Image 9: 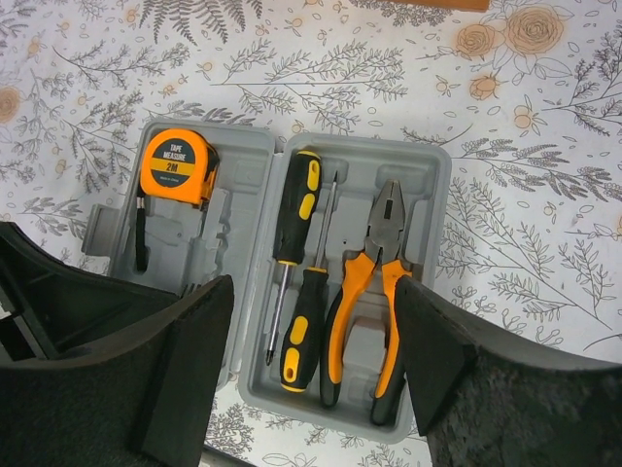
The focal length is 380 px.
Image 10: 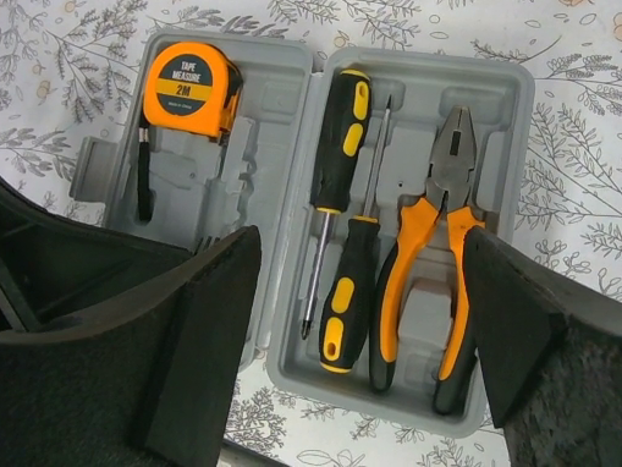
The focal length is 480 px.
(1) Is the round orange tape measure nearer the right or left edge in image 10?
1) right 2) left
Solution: 2
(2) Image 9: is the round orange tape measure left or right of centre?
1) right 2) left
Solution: 2
